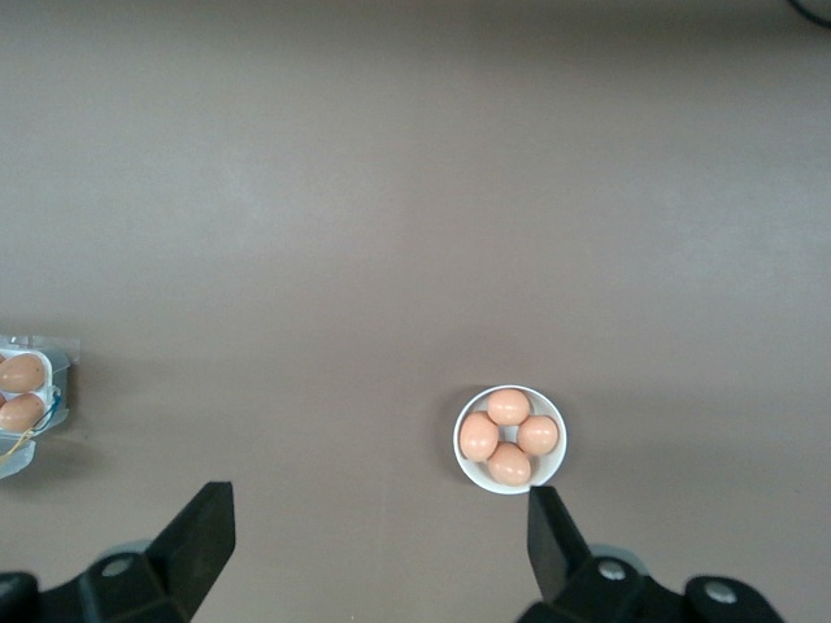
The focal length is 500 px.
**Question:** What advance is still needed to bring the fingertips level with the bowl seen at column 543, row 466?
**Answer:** 35.6 cm

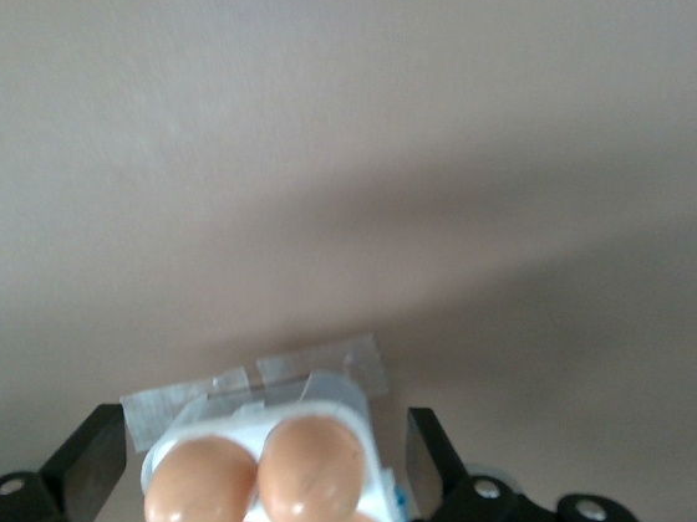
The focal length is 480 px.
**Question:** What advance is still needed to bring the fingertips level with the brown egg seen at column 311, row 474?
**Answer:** 1.0 cm

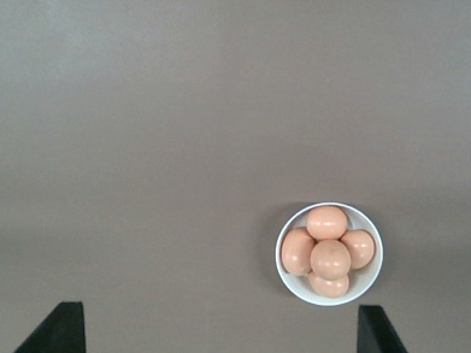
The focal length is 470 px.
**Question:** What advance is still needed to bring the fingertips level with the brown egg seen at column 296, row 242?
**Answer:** 34.2 cm

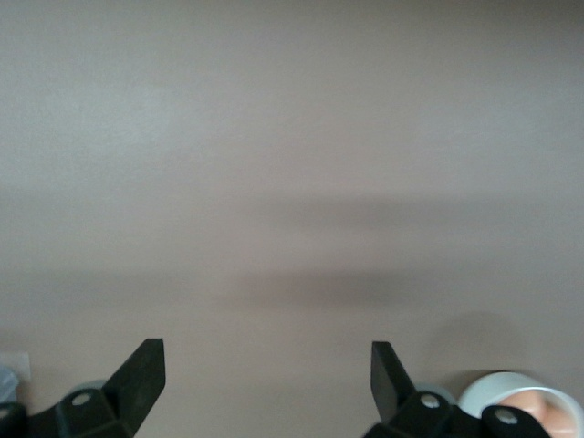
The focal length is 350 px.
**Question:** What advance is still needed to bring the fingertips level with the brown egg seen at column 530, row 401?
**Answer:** 16.1 cm

